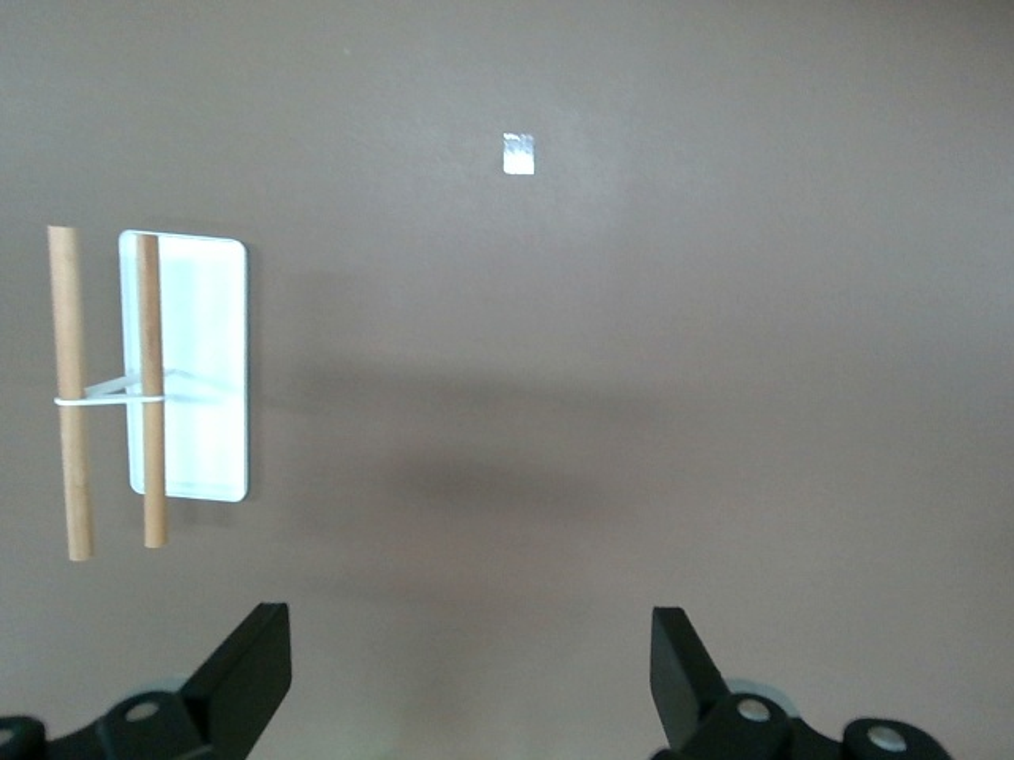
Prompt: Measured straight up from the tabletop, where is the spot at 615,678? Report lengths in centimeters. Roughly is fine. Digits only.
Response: 0

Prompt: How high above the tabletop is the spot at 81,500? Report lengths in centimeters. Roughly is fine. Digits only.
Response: 14

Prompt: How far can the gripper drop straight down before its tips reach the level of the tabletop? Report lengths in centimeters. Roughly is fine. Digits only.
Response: 40

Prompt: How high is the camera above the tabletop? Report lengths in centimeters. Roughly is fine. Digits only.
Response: 55

